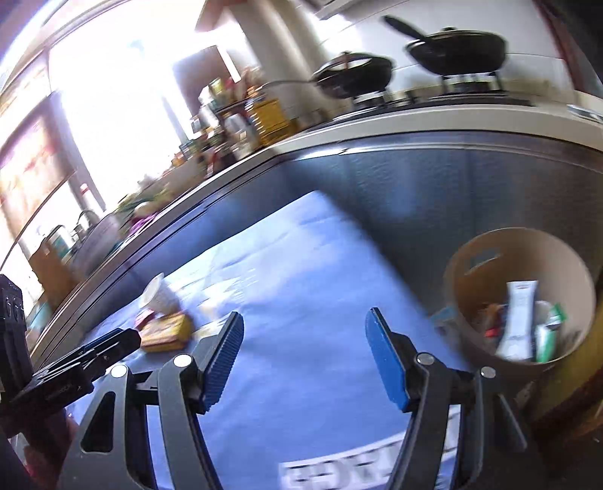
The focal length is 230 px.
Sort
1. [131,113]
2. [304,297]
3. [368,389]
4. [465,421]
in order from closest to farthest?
1. [465,421]
2. [368,389]
3. [304,297]
4. [131,113]

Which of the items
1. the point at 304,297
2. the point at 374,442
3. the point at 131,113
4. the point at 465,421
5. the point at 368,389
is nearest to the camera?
the point at 465,421

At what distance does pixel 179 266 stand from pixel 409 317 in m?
0.853

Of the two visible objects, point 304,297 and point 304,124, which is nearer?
point 304,297

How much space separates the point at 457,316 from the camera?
0.194 meters

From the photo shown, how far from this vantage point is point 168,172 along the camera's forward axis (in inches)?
43.20

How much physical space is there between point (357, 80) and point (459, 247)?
1.965ft

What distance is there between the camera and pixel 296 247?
0.343 metres

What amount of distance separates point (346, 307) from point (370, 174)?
1.651 ft

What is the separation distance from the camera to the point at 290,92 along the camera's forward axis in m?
1.076

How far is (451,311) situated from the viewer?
20.6 centimetres

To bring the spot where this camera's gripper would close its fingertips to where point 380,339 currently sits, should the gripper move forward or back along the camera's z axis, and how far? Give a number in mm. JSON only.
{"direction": "back", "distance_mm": 33}

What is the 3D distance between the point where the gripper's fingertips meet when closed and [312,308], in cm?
10.9

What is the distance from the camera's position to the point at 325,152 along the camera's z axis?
0.690m

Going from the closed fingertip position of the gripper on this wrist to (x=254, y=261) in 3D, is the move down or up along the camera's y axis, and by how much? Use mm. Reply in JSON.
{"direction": "up", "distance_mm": 32}

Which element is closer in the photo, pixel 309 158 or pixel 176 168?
pixel 309 158

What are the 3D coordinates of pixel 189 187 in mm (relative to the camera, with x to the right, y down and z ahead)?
(-652, -405, 1167)

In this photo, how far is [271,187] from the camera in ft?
3.095

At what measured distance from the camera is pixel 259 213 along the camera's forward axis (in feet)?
3.096

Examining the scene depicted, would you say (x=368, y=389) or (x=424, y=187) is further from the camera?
(x=424, y=187)

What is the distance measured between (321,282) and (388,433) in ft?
0.569

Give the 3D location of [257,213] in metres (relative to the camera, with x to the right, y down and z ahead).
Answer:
(-0.193, -0.185, 0.940)

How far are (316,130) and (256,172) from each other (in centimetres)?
31.9

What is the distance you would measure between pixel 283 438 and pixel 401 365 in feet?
0.482

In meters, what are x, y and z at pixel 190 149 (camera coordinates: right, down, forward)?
(-0.677, -0.651, 1.161)

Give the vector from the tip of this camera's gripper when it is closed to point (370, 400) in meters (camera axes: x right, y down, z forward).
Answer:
(0.050, 0.072, 0.019)

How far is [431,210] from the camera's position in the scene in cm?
51.0
